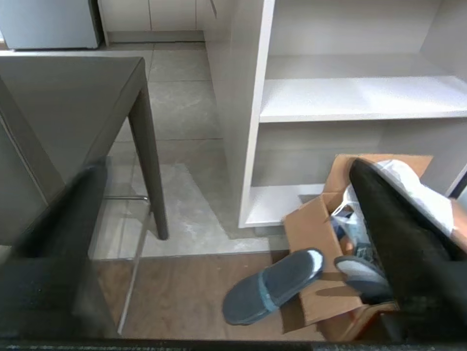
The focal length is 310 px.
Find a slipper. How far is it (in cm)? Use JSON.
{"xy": [272, 288], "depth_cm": 68.8}
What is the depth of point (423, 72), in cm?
78.6
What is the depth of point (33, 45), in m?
2.022
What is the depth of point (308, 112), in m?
0.634
